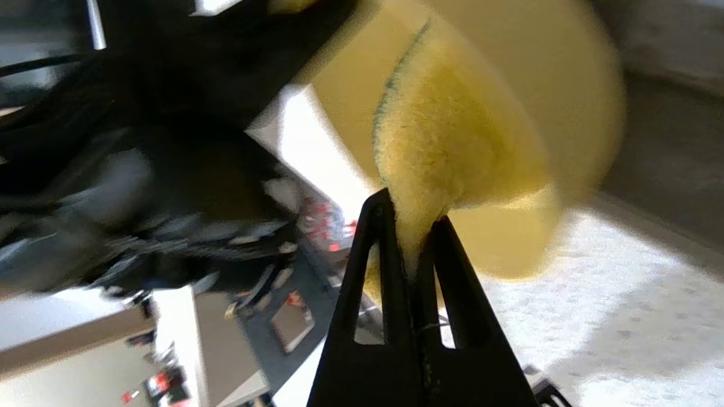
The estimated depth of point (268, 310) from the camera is 0.562 m.
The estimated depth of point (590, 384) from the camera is 0.221 m.
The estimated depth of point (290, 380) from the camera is 0.513 m.
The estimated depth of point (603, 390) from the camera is 0.215 m.
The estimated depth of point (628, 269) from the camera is 0.192 m.
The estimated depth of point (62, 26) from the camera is 1.093 m.
